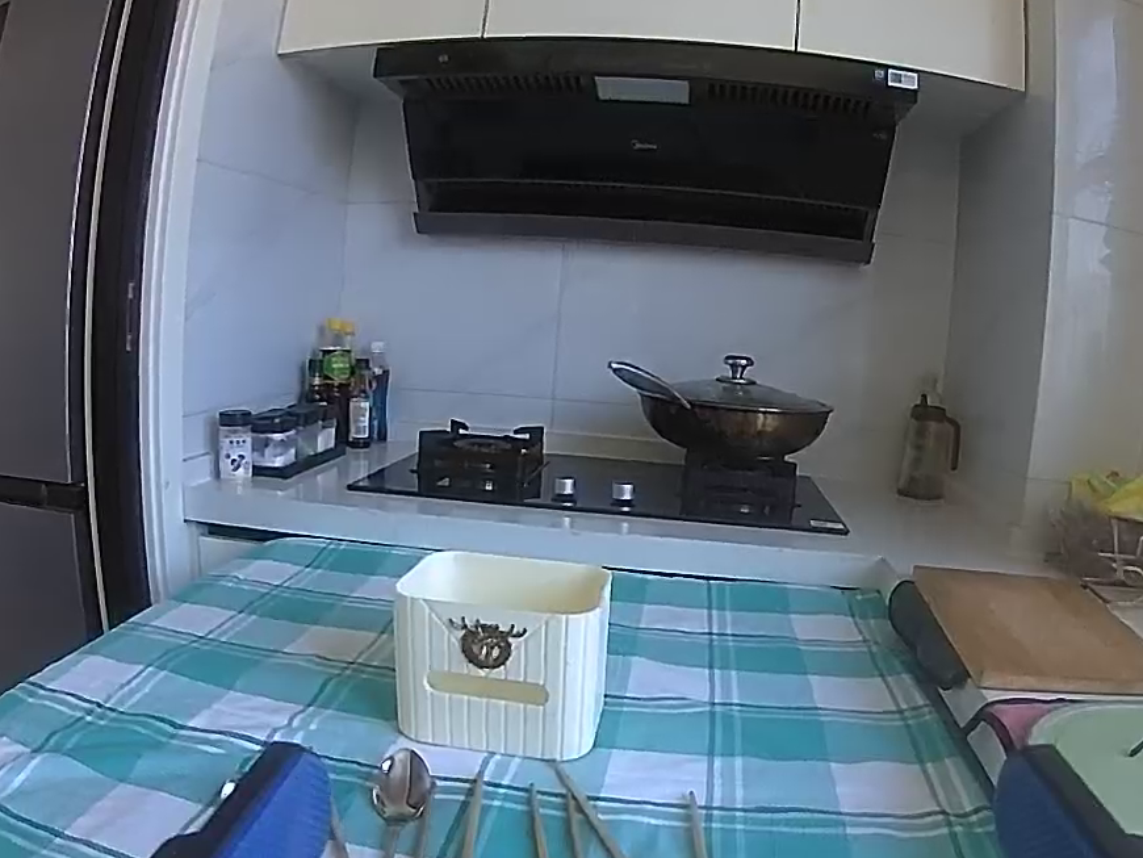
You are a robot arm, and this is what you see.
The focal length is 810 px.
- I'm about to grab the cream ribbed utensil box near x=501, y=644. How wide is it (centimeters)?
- Somewhere near 16.3 cm.
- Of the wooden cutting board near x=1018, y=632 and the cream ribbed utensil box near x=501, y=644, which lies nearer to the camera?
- The cream ribbed utensil box, by the look of it.
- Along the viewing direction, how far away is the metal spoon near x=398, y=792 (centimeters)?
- About 51.7 cm.
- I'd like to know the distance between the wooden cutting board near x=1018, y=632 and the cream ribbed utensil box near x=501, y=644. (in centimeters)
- Somewhere around 48.9 cm.
